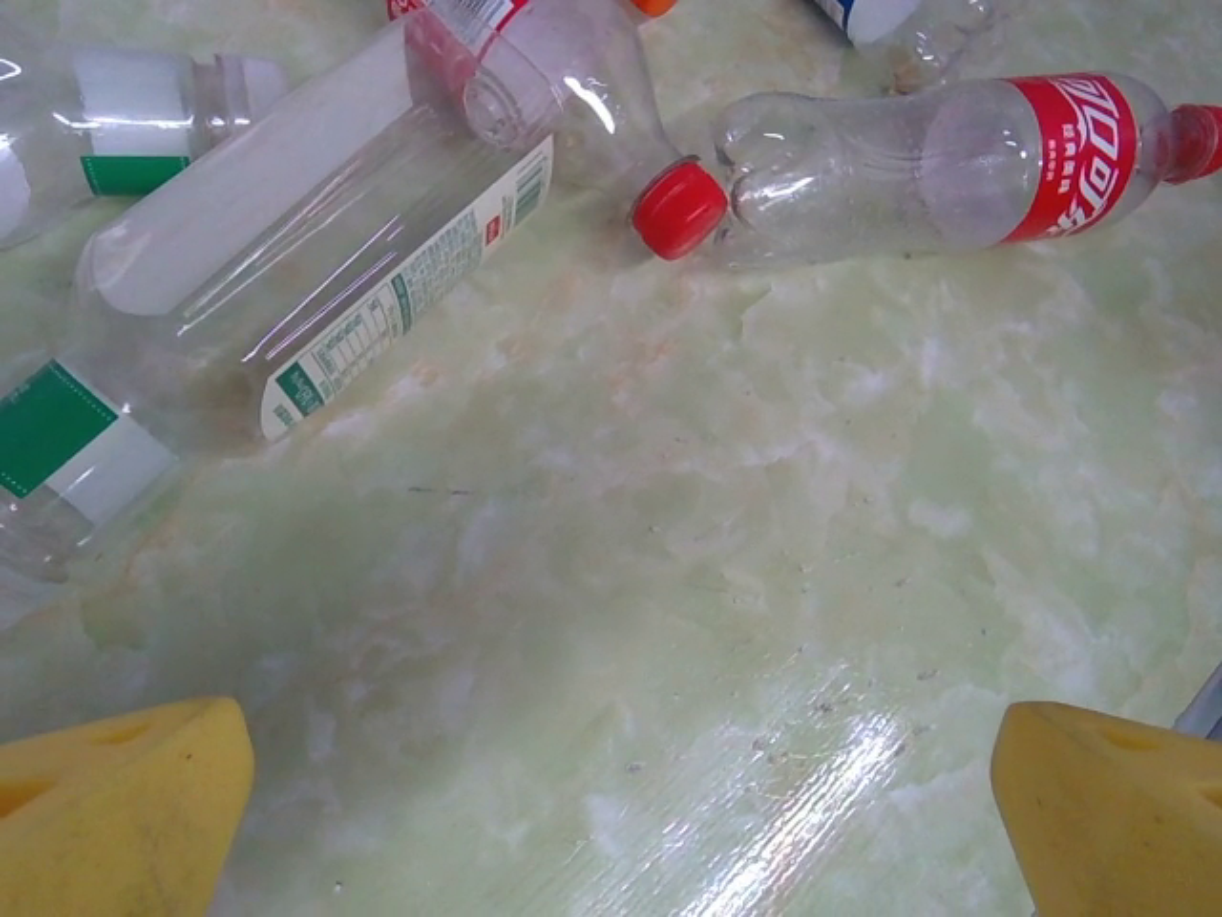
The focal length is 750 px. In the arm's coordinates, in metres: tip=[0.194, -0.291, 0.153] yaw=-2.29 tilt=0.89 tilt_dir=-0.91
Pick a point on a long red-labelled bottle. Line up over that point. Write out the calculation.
Long red-labelled bottle: pixel (936, 163)
Spot straight below the gripper: (511, 717)
Error right in the picture ≈ 0.131 m
Error up in the picture ≈ 0.183 m
Picture right, in the arm's axes = (cos(yaw), sin(yaw)) = (cos(-2.29), sin(-2.29)) = (-0.659, -0.752)
Picture up, in the arm's axes = (-sin(yaw), cos(yaw)) = (0.752, -0.659)
Move = error right · picture right + error up · picture up = 0.131 · (-0.659, -0.752) + 0.183 · (0.752, -0.659) = (0.051, -0.219) m
Goal = tip + move = (0.194, -0.291) + (0.051, -0.219) = (0.245, -0.510) m
Length of the move = √(0.051² + (-0.219)²) = 0.225 m
Lined up to begin with (within 0.02 m)? 0.225 ≥ 0.02, so no
